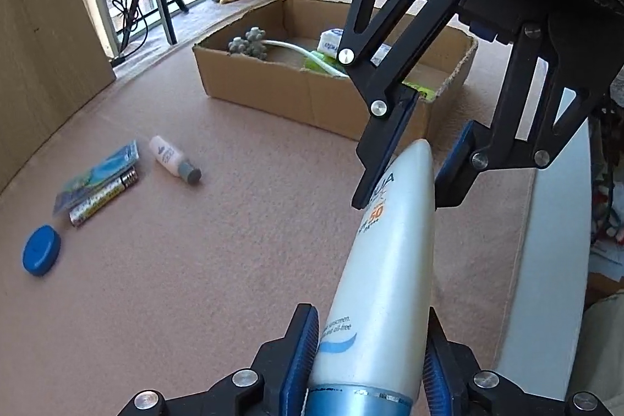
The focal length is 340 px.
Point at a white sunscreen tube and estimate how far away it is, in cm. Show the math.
Location: (392, 268)
Endpoints: (332, 306), (427, 328)
Apparent size = √((427 − 332)² + (328 − 306)²) = 98 px
Physical size ≈ 3.0 cm
Distance = focal length × physical size / apparent size = 340 × 3.0 / 98 = 10.4 cm
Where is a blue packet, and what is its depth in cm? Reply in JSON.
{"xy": [100, 175], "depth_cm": 25.8}
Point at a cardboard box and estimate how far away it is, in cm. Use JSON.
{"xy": [276, 83], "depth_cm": 27.6}
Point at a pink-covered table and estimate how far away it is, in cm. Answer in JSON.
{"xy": [155, 334], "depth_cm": 19.4}
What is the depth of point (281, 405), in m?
0.073
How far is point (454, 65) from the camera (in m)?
0.346
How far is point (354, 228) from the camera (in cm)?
24.5
